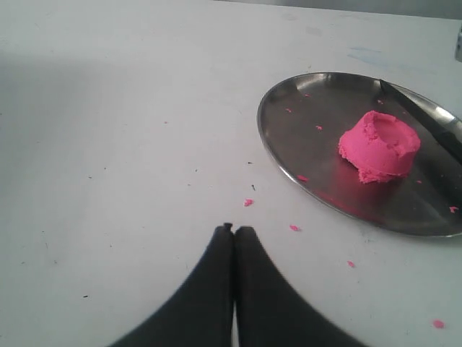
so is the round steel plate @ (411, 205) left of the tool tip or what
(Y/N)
N
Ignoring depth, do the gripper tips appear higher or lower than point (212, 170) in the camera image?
Lower
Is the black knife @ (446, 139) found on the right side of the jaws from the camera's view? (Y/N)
Y
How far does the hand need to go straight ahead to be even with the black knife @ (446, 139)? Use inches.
Approximately 11.3 in
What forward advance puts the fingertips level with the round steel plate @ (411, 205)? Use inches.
Approximately 7.6 in
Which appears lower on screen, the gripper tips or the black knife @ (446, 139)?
The gripper tips
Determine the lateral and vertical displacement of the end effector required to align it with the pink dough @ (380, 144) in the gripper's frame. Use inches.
5.5 in right, then 1.4 in down
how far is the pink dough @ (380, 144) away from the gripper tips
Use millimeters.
Approximately 260 mm
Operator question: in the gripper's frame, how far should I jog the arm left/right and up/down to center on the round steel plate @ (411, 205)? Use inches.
6.5 in right, then 3.4 in down
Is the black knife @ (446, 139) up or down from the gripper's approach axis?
Down
